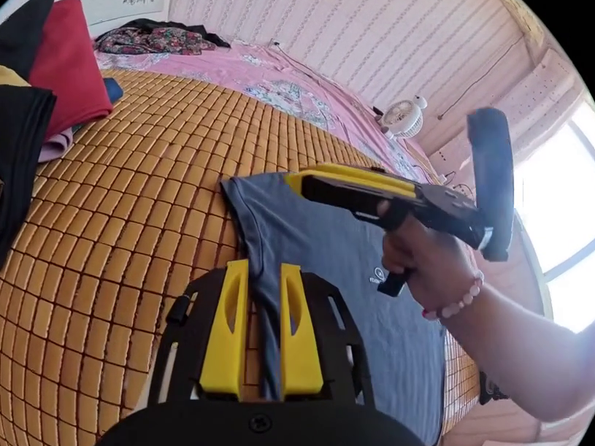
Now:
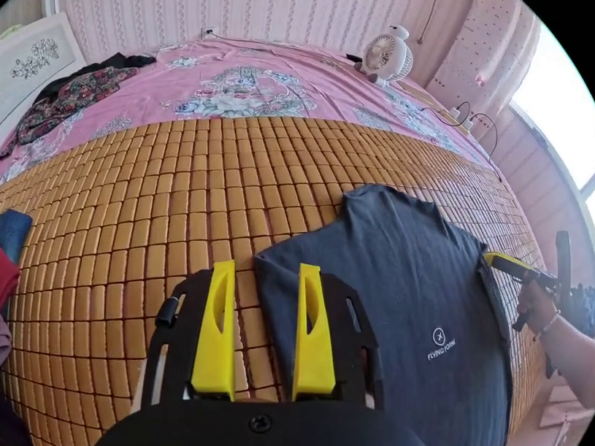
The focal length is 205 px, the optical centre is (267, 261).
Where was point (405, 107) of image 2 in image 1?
[400, 158]
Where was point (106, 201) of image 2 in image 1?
[190, 112]
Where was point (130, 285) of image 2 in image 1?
[199, 152]
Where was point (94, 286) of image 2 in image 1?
[171, 144]
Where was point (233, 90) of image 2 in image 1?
[284, 95]
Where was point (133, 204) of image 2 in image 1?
[210, 121]
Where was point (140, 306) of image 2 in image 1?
[203, 163]
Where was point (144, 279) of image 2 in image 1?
[210, 154]
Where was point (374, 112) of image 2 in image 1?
[373, 150]
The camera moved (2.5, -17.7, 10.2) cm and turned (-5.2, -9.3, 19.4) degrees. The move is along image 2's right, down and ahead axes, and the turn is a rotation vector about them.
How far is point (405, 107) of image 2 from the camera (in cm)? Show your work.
Match in image 1: (400, 158)
Lens distortion: too large to triangulate
Depth by eye ≈ 49.4 cm
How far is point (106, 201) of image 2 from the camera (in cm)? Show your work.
Match in image 1: (190, 112)
Lens distortion: too large to triangulate
Depth by eye ≈ 21.3 cm
